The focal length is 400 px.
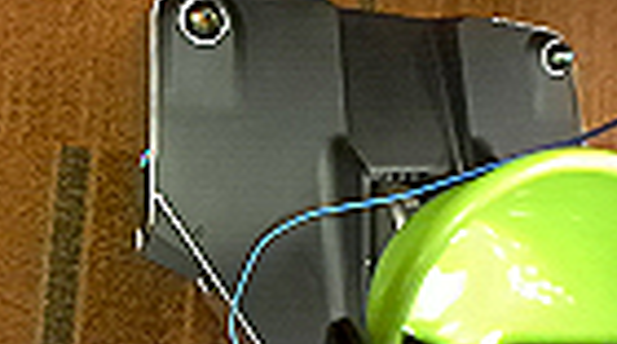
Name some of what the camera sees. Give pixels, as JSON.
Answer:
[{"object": "glossy yellow-green bowl", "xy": [539, 253]}]

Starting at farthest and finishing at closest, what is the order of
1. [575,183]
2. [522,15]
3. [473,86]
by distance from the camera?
[522,15], [473,86], [575,183]

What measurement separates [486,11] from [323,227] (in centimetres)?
81.1

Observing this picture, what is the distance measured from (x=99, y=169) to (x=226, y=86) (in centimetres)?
34.8

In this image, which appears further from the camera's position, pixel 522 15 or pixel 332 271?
pixel 522 15

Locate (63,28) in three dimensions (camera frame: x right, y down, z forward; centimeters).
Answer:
(-40.7, -23.9, 64.3)

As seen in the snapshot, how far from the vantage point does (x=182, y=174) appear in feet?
1.352

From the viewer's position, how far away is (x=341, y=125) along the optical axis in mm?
470

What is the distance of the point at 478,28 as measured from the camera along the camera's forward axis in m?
0.597

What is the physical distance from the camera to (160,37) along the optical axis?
1.392 feet

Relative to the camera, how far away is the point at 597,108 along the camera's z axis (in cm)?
110.9

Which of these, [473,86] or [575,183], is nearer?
[575,183]

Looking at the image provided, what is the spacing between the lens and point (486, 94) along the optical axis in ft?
1.937

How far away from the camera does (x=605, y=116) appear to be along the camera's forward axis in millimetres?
1119

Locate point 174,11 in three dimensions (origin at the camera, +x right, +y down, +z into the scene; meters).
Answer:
(-0.148, -0.177, 0.429)

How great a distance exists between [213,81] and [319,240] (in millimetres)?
211

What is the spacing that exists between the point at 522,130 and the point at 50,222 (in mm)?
752

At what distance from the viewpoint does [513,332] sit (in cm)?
14.1
